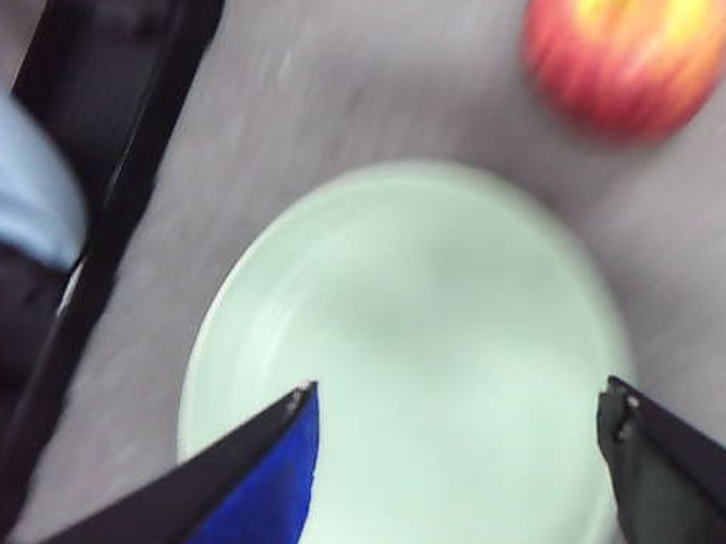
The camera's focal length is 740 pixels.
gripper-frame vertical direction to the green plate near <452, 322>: down
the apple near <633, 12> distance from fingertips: 16 cm
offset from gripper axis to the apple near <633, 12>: 5 cm right; 6 cm up
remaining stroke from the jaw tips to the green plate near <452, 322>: 18 cm
